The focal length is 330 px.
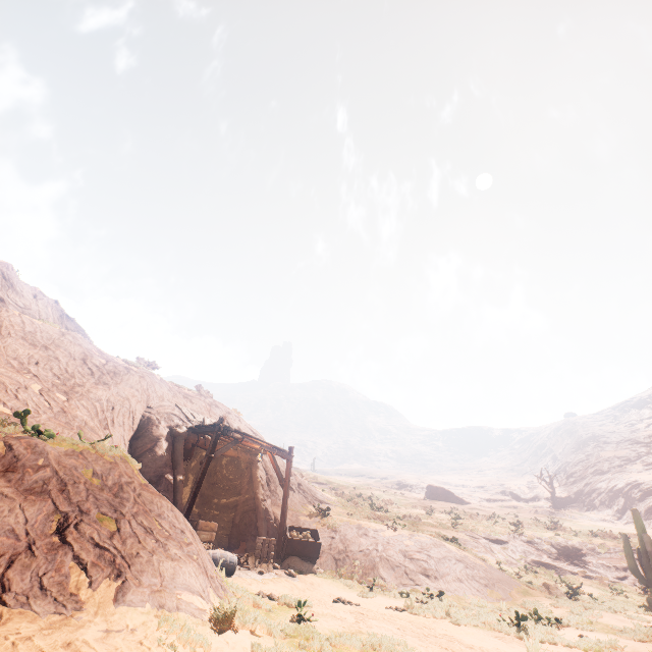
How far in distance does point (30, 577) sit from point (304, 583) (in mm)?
9872

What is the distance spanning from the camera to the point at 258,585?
32.3 ft

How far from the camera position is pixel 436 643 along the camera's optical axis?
252 inches

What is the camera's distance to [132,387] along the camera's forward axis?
14492mm

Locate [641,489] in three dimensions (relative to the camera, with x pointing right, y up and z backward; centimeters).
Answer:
(4231, -2194, -4375)

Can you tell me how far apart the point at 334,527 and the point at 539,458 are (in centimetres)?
8414

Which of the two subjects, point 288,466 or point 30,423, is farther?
point 288,466

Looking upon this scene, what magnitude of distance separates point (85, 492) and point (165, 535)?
1.73 metres

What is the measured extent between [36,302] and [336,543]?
136ft

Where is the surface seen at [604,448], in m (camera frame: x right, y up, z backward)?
(53.15, -23.42, -62.19)

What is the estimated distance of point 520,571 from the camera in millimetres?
18344

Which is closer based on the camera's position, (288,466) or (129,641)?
(129,641)

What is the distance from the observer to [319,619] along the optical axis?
709 cm

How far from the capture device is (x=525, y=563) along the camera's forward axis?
2064 centimetres

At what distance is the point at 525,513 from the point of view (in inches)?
1795

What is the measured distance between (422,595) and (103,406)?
13.7m

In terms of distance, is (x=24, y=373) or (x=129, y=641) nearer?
(x=129, y=641)

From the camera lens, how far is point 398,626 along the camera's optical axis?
7.48 m

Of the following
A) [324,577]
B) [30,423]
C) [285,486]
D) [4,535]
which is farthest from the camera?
[285,486]

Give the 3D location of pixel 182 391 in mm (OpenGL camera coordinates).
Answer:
(-8294, -3808, -18891)

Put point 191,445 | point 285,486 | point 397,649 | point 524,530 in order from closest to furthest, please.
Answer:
point 397,649
point 191,445
point 285,486
point 524,530

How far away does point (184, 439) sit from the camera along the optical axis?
558 inches

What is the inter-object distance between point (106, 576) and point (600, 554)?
29746mm
